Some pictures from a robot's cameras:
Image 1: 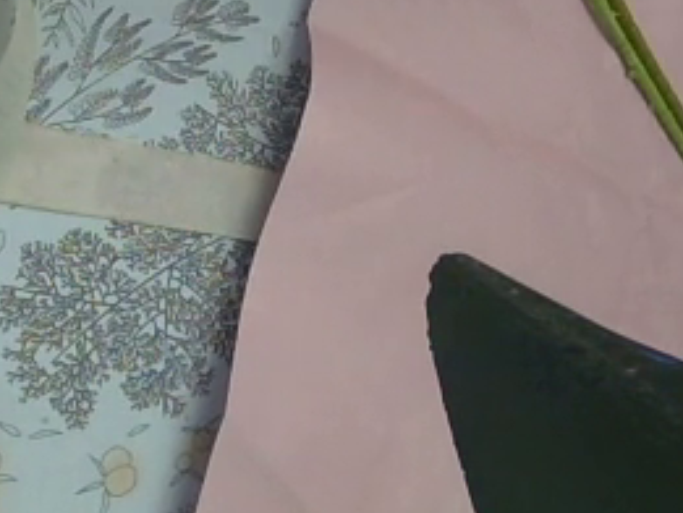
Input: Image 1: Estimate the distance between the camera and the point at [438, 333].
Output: Roughly 6.1 inches.
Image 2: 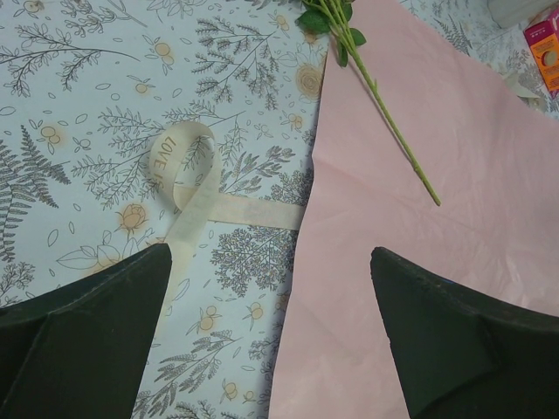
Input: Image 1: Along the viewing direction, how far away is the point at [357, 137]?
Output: Roughly 14.4 inches.
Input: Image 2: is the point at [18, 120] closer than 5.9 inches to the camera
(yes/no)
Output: No.
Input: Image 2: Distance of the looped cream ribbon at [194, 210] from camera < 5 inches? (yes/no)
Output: No.
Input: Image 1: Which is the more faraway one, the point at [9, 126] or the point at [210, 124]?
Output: The point at [210, 124].
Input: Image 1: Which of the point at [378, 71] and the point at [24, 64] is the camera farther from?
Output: The point at [378, 71].
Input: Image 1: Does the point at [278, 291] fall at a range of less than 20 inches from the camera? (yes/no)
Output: Yes.
